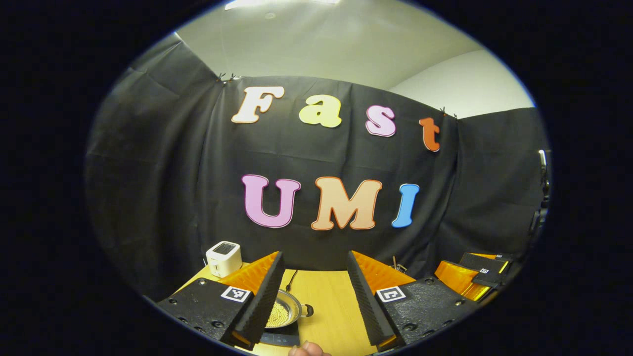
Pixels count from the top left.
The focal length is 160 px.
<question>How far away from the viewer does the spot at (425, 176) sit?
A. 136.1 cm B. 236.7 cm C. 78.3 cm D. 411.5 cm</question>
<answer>C. 78.3 cm</answer>
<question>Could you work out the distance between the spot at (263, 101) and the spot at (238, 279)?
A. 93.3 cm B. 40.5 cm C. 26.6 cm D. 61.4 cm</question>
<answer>A. 93.3 cm</answer>
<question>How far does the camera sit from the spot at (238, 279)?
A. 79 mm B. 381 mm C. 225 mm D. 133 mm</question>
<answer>A. 79 mm</answer>
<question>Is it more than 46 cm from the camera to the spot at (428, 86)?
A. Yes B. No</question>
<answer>A. Yes</answer>
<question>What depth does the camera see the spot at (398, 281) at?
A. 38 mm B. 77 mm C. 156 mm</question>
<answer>B. 77 mm</answer>
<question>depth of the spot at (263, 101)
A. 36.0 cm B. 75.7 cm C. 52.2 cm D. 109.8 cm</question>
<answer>B. 75.7 cm</answer>
